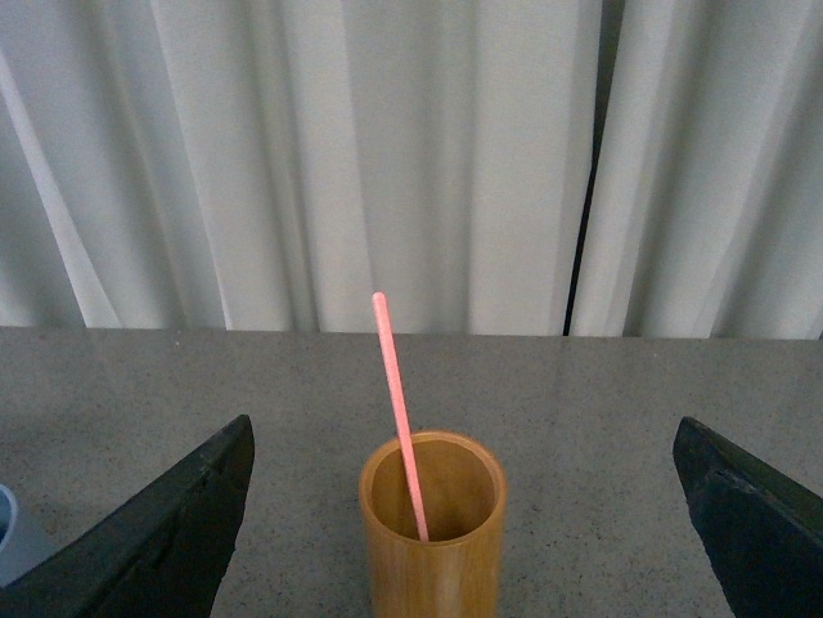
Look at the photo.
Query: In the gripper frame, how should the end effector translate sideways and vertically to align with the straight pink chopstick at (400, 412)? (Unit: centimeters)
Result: left 1.5, down 13.3
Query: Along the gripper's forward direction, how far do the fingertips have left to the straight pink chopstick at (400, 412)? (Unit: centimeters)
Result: 16.0
